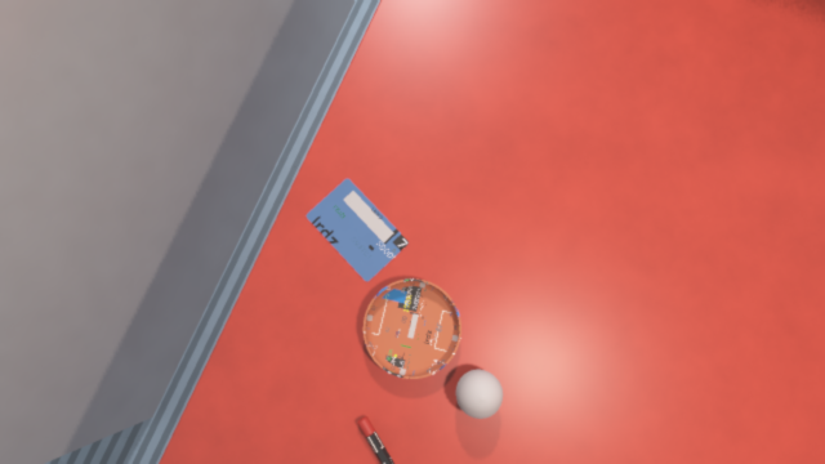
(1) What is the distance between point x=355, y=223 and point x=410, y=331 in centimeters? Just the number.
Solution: 11
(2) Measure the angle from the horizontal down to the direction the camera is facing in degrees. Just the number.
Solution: 82
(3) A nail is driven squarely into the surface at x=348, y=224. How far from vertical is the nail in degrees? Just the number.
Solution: 0
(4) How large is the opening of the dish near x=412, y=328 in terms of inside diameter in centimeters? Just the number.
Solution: 8
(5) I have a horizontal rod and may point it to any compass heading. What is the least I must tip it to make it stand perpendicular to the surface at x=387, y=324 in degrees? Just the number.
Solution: 90
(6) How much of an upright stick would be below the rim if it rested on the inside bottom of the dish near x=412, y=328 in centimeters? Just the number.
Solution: 1
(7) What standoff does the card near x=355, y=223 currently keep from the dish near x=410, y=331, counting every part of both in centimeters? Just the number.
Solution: 2
